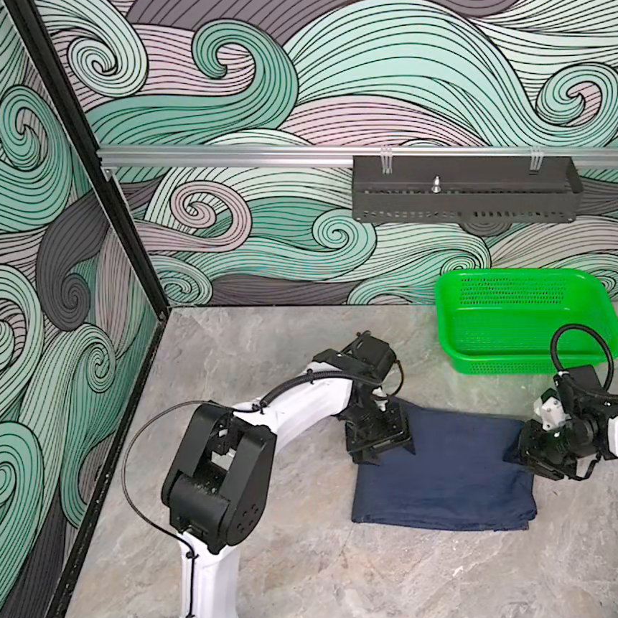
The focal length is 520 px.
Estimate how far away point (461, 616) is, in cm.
81.0
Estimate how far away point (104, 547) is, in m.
0.88
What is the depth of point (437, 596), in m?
0.83
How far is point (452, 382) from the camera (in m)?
1.11
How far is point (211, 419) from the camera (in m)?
0.54
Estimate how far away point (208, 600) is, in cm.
58.5
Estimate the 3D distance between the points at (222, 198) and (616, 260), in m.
0.89
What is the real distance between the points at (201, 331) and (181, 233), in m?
0.22
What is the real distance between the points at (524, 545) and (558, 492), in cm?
12.5
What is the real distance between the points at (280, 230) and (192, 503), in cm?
73.3
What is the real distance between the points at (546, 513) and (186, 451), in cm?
64.4
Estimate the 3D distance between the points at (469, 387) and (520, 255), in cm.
33.8
